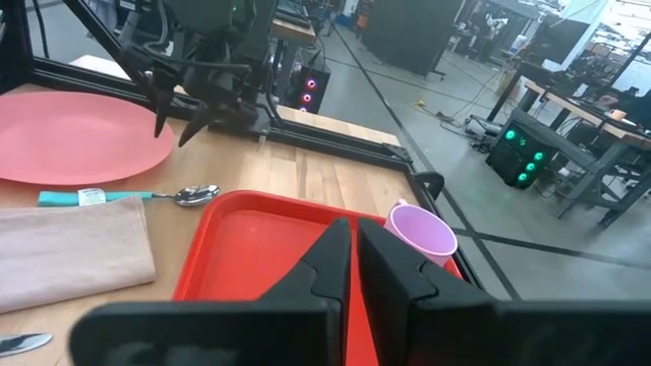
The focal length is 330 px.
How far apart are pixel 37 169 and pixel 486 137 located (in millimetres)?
4291

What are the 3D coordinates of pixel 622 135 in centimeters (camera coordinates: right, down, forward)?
(221.5, -34.7, 243.2)

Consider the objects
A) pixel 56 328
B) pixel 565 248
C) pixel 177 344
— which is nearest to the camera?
pixel 177 344

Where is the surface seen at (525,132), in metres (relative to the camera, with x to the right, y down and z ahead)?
(2.018, -0.500, 3.295)

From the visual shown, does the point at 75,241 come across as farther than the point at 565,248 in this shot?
No

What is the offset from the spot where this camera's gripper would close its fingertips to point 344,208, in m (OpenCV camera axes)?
(0.021, 0.025, 0.434)

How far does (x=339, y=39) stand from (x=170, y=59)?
5589mm

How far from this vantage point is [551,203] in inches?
127.12

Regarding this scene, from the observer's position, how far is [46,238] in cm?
32.7

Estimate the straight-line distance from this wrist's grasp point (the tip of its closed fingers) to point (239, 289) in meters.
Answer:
0.284

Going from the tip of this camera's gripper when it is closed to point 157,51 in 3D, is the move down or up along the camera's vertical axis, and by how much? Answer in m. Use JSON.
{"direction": "up", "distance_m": 0.174}

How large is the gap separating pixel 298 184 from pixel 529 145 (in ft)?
11.142

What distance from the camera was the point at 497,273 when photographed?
2037 millimetres

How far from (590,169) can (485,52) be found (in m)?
2.787

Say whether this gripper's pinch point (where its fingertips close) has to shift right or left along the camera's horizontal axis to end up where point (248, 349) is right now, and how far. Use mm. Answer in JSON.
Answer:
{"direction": "left", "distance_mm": 19}

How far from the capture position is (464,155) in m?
3.613

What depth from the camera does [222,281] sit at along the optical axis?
35.7cm

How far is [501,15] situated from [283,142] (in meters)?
5.165

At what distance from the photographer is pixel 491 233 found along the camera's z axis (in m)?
2.420

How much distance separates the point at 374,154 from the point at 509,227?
2.328m

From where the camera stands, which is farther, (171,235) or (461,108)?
(461,108)

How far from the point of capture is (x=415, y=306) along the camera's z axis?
60 mm

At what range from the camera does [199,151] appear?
54.5 centimetres

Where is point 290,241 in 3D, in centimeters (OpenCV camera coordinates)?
(-4.6, 7.9, 43.9)

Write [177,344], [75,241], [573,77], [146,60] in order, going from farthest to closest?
[573,77], [146,60], [75,241], [177,344]

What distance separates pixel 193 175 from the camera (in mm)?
491

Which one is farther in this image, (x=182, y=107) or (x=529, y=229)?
(x=529, y=229)
